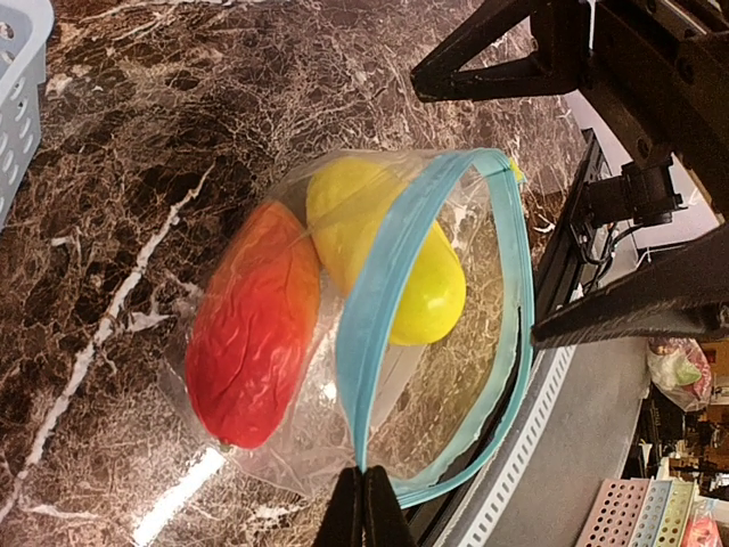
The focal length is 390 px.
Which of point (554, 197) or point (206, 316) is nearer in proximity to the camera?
point (206, 316)

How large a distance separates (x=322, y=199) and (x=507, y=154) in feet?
0.903

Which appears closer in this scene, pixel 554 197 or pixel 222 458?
pixel 222 458

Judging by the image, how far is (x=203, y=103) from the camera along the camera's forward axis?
0.190 metres

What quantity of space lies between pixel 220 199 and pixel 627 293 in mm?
182

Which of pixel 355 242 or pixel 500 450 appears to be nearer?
pixel 355 242

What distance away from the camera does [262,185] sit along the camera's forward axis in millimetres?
208

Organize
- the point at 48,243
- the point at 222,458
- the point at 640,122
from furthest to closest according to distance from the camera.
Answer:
the point at 222,458
the point at 48,243
the point at 640,122

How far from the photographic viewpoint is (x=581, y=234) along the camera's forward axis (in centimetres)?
43.9

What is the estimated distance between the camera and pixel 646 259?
2.106ft

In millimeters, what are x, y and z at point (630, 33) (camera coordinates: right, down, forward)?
(95, -83, 93)

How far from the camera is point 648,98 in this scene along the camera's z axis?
103mm

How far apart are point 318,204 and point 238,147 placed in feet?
0.219

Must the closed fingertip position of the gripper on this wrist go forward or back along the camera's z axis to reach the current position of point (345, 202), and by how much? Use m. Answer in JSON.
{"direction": "forward", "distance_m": 0.074}

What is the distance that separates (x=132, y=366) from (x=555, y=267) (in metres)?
0.412

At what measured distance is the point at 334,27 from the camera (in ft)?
0.830

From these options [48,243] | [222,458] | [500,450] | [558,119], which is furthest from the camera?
[558,119]

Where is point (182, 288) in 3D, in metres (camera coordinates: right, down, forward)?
(-0.083, 0.007, 0.176)

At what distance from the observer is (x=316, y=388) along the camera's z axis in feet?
0.674

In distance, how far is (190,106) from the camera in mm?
186

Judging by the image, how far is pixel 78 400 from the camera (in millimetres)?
139

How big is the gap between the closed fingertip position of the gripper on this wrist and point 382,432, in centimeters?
15.0

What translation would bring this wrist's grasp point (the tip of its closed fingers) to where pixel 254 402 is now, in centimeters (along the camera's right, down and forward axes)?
(-4.0, -0.6, 4.6)

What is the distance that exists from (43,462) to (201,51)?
0.231m

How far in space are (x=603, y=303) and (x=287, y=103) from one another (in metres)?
0.209

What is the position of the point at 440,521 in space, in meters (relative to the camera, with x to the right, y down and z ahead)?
(0.066, 0.189, 0.255)

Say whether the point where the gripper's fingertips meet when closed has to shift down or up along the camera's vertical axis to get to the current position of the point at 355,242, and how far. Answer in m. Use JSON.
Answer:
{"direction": "up", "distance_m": 0.067}
